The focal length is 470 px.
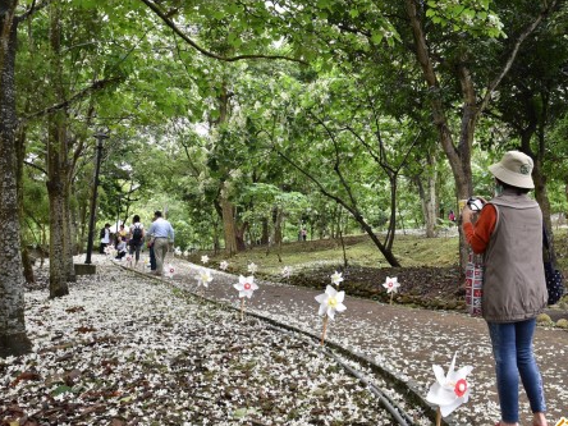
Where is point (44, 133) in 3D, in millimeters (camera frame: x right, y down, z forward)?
(-6074, -2013, 11960)

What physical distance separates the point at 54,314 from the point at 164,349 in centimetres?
325

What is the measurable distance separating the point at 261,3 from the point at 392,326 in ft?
14.9

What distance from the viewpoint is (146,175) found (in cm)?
2483

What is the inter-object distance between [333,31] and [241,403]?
394 centimetres

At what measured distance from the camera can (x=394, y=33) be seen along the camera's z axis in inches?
204

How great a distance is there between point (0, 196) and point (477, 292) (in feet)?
15.3

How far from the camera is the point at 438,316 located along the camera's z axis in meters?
7.44

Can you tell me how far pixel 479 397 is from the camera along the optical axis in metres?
3.80

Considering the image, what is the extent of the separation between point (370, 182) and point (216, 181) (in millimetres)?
6444

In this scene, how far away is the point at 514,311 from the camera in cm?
282

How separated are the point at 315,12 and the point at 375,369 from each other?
3.77m

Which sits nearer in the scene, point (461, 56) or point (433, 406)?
point (433, 406)

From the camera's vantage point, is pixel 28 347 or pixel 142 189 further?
pixel 142 189

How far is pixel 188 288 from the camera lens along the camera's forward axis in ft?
34.7

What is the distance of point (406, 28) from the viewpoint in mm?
9499

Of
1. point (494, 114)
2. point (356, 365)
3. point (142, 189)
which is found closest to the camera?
point (356, 365)

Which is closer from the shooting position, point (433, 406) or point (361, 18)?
point (433, 406)

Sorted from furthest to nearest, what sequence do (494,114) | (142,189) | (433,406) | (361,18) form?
(142,189)
(494,114)
(361,18)
(433,406)

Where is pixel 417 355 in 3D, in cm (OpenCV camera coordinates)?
(144, 153, 517)

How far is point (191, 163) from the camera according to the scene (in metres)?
22.4

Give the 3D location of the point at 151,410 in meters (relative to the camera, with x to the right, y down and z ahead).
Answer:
(-1.01, 1.50, 3.68)

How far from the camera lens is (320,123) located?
1118 centimetres
